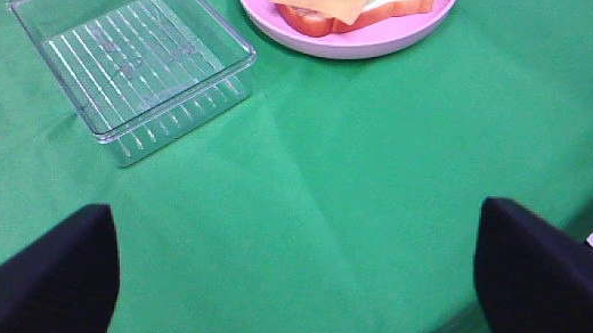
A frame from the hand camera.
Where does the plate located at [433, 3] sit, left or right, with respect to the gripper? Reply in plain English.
In this image, the plate located at [433, 3] sits on the gripper's right.
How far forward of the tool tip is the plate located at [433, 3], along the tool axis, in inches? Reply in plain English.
Looking down the gripper's axis, the fingertips are behind the plate located at [433, 3] by 16.0in.
